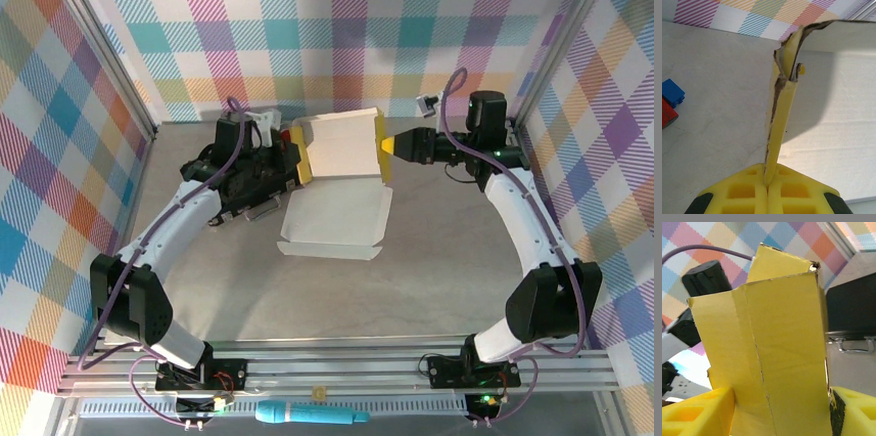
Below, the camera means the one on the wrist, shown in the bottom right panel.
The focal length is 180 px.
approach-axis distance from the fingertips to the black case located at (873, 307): 357 millimeters.
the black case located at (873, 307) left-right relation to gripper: Right.
